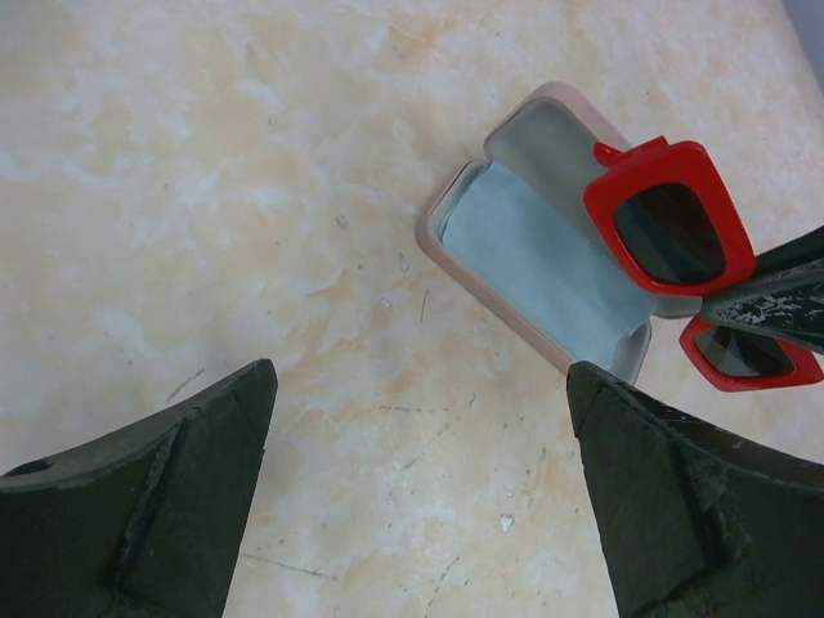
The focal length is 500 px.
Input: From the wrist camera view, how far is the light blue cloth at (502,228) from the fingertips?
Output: approximately 174mm
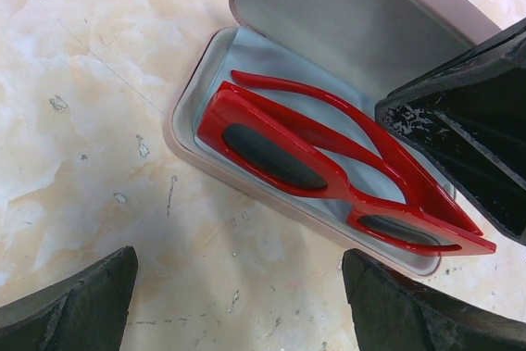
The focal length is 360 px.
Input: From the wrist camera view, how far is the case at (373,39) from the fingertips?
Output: approximately 104mm
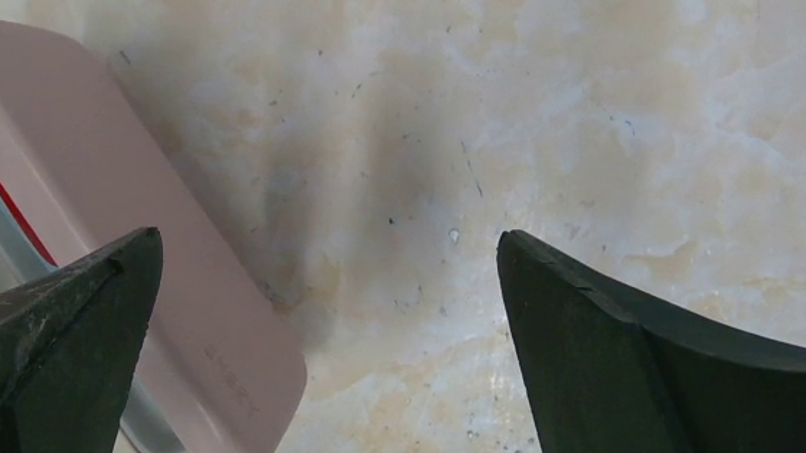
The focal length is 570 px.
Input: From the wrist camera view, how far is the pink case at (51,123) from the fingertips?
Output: approximately 93mm
